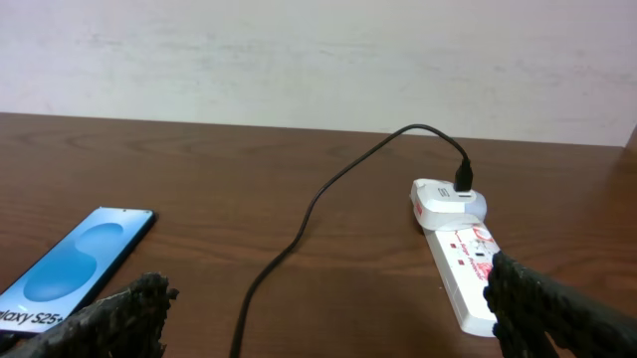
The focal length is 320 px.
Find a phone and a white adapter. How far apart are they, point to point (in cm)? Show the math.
Phone: at (65, 279), depth ≈ 28.1 cm
White adapter: at (450, 212), depth ≈ 31.9 cm
Offset in the image plane ≈ 35.8 cm
Depth offset = 31.9 − 28.1 = 3.8 cm
Total distance = √(offset in the image plane² + depth offset²) = √(35.8² + 3.8²) = 36.0 cm
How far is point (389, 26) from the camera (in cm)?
51.7
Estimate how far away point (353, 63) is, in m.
0.549
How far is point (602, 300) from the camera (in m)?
0.296
